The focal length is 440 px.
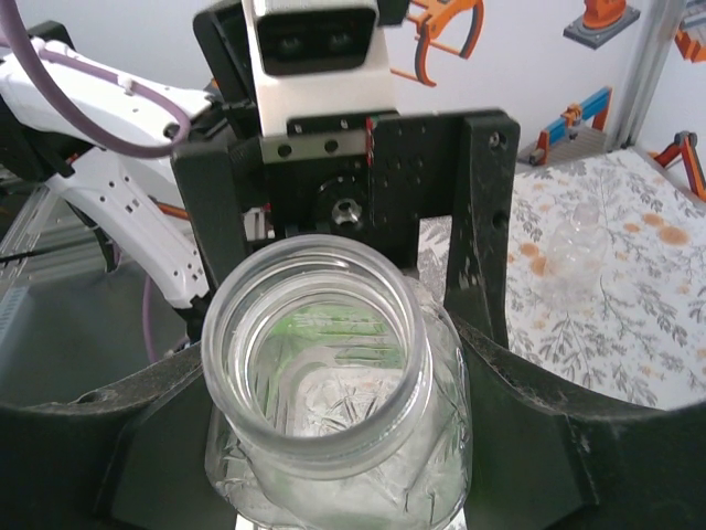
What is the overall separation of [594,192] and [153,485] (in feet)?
2.722

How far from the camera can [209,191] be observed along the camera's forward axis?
0.162m

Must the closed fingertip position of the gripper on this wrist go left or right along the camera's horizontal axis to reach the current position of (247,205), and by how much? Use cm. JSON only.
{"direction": "left", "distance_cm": 4.6}

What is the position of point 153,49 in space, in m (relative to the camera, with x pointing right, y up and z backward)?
(-0.306, 0.325, -0.653)

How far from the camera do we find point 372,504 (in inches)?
3.55

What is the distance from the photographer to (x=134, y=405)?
0.067 m

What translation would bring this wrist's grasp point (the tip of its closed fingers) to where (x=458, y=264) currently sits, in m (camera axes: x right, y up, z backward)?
(0.049, 0.019, -0.050)

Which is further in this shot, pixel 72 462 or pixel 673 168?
pixel 673 168

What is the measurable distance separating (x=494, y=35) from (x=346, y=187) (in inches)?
25.40

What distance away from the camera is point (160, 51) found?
0.657 meters

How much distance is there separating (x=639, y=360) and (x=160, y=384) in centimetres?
60.6

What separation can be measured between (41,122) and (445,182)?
355 mm

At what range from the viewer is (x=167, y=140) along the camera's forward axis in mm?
294

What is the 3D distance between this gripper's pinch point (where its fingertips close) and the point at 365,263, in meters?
0.054

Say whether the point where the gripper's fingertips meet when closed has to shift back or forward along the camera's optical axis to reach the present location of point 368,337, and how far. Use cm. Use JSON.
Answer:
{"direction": "back", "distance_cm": 3.9}

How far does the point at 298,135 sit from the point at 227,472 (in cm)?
13.3

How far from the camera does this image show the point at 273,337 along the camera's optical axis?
0.108 metres

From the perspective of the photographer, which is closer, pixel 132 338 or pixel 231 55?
pixel 231 55

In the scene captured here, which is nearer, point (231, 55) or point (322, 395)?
point (322, 395)

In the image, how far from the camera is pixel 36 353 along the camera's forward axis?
0.711 meters

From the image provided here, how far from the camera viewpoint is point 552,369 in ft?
1.791

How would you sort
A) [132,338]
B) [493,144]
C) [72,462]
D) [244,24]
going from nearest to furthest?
[72,462] < [493,144] < [244,24] < [132,338]

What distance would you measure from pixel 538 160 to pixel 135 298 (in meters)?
0.826

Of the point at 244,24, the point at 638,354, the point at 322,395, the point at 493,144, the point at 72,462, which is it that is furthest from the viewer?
the point at 638,354

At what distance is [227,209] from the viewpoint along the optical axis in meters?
0.166

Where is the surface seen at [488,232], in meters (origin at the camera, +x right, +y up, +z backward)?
(0.056, 0.013, -0.182)

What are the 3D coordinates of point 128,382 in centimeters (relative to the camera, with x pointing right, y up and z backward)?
(-4.4, -2.3, -8.5)
